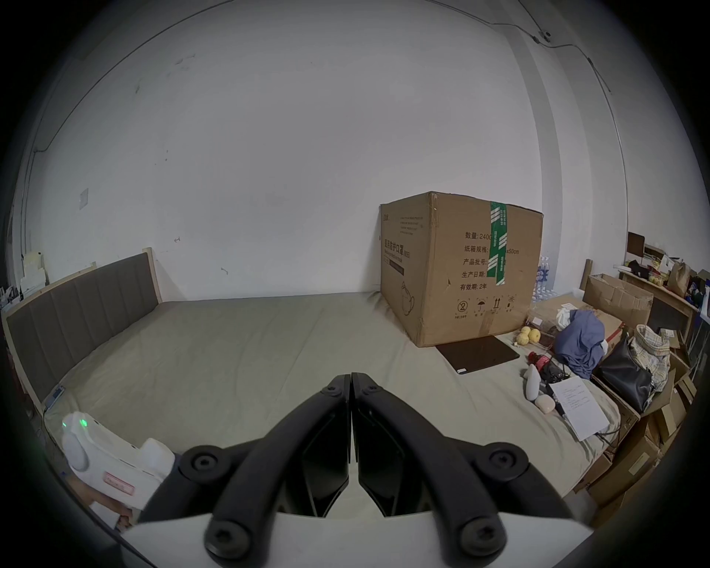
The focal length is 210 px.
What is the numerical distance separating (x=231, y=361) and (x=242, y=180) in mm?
929

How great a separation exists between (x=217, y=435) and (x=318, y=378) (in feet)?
0.987

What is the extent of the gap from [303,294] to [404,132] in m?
1.125

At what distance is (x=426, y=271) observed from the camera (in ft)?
1.974

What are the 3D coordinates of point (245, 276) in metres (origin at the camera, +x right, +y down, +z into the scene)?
(-0.633, -0.050, 1.111)

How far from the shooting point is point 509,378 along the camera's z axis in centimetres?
46.3

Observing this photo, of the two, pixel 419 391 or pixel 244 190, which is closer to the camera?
pixel 419 391

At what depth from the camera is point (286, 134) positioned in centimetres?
91.3

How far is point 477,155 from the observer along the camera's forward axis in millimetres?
1058

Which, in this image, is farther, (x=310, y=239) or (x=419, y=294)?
(x=310, y=239)

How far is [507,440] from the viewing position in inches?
11.20

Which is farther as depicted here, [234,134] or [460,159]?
[460,159]

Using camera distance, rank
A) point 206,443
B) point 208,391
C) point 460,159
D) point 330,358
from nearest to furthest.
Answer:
point 206,443 → point 208,391 → point 330,358 → point 460,159

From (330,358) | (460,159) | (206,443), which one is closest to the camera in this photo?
(206,443)

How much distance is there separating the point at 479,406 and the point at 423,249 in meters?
0.464

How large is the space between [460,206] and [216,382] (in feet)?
2.842

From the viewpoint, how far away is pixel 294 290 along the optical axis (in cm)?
117.5

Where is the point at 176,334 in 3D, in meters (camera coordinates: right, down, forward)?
(-0.769, 0.216, 0.674)

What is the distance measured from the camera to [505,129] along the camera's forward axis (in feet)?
3.285

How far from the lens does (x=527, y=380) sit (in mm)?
436

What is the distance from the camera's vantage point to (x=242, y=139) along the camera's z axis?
880 millimetres

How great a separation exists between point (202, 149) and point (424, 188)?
133.7cm

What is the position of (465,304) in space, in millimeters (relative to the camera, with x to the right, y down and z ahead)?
(368, 66, 638)
